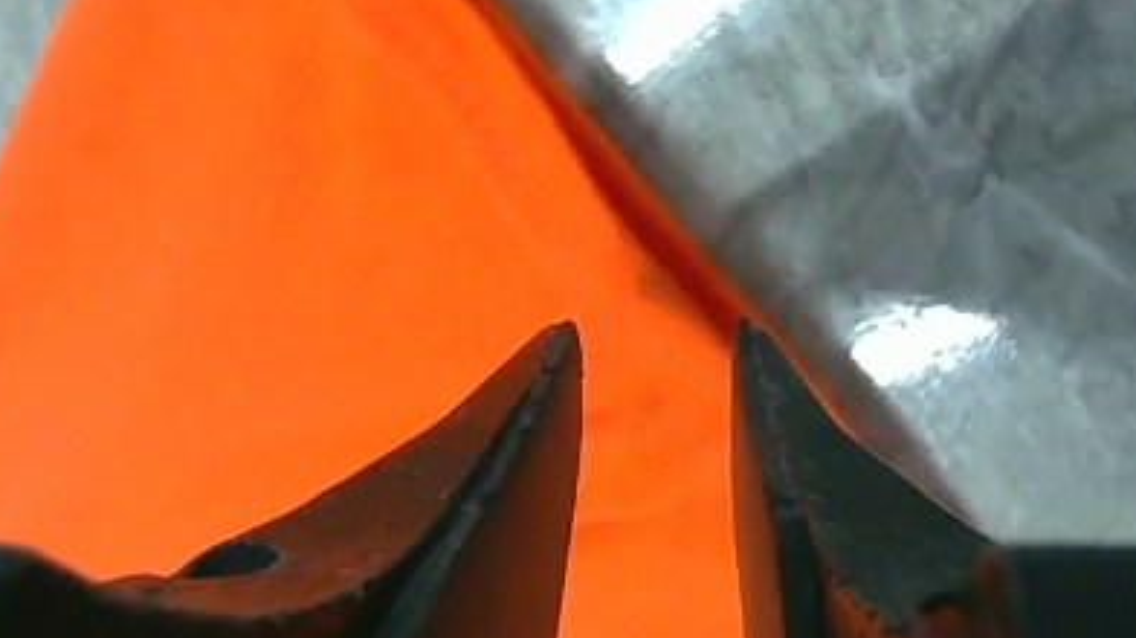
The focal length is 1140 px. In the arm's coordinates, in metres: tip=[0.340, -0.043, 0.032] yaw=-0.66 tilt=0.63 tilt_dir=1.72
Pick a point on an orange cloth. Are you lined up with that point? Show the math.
Orange cloth: pixel (299, 189)
Spot straight below the gripper: (718, 290)
Offset right in the picture ≈ -0.076 m
Offset up in the picture ≈ 0.002 m
Picture right, in the arm's axes = (cos(yaw), sin(yaw)) = (cos(-0.66), sin(-0.66)) = (0.790, -0.613)
Picture up, in the arm's axes = (-sin(yaw), cos(yaw)) = (0.613, 0.790)
Move = offset right · picture right + offset up · picture up = -0.076 · (0.790, -0.613) + 0.002 · (0.613, 0.790) = (-0.059, 0.048) m
Target = tip + move = (0.340, -0.043) + (-0.059, 0.048) = (0.281, 0.005) m
Distance to move = √((-0.059)² + 0.048²) = 0.076 m
Lined up (within 0.02 m)? 0.076 ≥ 0.02, so no
